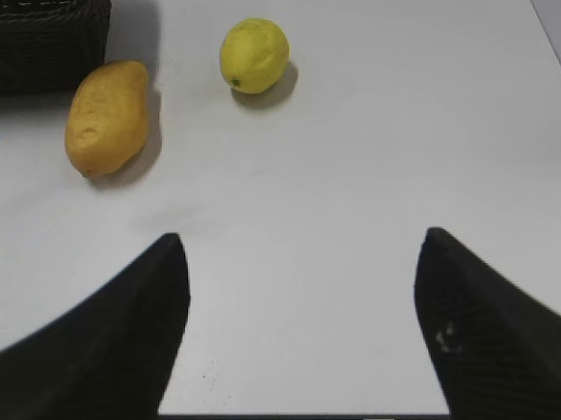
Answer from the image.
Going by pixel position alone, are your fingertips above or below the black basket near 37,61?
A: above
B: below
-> B
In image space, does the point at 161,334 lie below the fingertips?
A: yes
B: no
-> A
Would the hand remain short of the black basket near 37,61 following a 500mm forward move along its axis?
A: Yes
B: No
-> B
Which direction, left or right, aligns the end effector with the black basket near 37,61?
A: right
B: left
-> B
